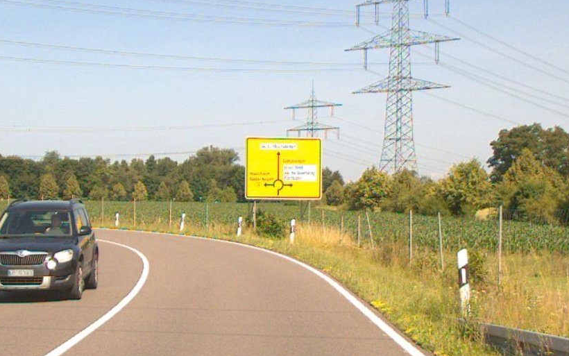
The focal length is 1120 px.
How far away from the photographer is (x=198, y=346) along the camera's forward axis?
40.2 feet

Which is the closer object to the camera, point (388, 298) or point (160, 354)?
point (160, 354)

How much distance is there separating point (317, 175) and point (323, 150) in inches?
45.2

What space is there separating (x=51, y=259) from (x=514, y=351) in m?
10.3

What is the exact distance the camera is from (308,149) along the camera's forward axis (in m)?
50.4

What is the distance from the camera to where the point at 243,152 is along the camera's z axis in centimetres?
4928

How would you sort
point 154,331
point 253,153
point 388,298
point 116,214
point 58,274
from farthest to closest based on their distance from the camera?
point 116,214
point 253,153
point 58,274
point 388,298
point 154,331

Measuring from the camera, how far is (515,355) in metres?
10.9

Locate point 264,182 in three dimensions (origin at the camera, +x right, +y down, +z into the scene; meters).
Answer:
(-0.91, 0.20, 49.88)

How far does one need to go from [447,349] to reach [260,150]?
3817 centimetres

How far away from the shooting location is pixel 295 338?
13.0 metres

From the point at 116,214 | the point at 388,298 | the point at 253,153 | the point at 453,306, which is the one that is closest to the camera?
the point at 453,306

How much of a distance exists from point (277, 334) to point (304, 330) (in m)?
0.49

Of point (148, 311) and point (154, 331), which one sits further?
point (148, 311)

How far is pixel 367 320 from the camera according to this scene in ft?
49.4

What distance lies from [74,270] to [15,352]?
294 inches

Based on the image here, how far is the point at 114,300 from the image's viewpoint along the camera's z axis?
18214 mm

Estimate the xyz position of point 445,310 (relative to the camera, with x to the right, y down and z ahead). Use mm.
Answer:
(2054, 1609, 14410)

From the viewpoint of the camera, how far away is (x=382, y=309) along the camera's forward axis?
652 inches

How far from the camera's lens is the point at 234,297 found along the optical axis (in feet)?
61.7

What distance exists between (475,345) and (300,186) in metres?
38.5

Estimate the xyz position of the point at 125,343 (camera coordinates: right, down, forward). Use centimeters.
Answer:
(-180, 179, 1257)

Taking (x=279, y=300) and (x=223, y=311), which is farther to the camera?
(x=279, y=300)
